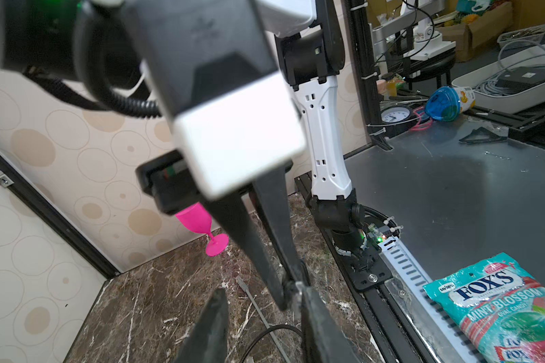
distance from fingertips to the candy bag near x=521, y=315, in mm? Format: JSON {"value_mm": 399}
